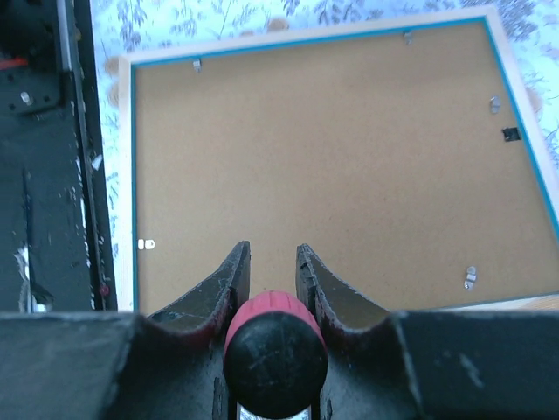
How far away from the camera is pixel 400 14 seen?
41.3 cm

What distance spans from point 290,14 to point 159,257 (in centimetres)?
32.7

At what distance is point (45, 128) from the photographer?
0.385 metres

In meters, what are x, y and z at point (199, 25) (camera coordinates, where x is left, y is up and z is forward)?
(0.097, 0.228, 0.419)

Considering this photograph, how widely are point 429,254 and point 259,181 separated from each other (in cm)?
18.1

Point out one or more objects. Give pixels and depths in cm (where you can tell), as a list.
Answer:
- board (332, 157): 35.7 cm
- black hanger (511, 133)
- black end cap (275, 337): 7.5 cm

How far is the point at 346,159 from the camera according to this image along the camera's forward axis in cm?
35.6

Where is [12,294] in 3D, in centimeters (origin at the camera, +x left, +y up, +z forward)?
(26.4, -8.2, 33.6)

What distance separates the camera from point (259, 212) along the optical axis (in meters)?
0.346

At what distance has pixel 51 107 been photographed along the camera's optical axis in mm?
389

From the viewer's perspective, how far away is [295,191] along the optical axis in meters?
0.349

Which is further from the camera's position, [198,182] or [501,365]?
[198,182]

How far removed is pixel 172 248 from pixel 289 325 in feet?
0.933

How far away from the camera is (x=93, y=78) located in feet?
1.347

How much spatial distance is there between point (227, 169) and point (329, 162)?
10.7 centimetres

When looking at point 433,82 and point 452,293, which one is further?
point 433,82

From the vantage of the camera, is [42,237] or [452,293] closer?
[452,293]

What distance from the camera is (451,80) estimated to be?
376 mm
